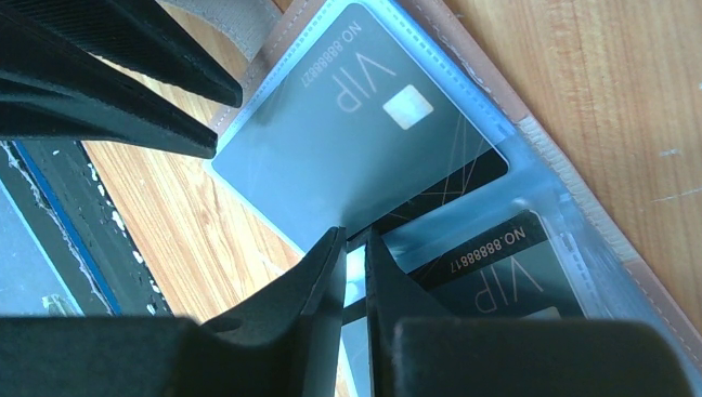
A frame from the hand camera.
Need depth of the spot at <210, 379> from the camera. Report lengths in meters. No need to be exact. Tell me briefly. The spot at <210, 379> appears at a camera distance of 0.04m.
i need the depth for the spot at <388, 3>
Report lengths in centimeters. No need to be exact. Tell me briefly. The z-distance from the camera to the spot at <388, 3> is 10cm.
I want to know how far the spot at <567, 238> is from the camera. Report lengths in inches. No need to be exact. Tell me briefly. In this image, the depth of the spot at <567, 238> is roughly 4in.
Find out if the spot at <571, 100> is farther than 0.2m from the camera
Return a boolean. False
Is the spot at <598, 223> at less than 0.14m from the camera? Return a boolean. True
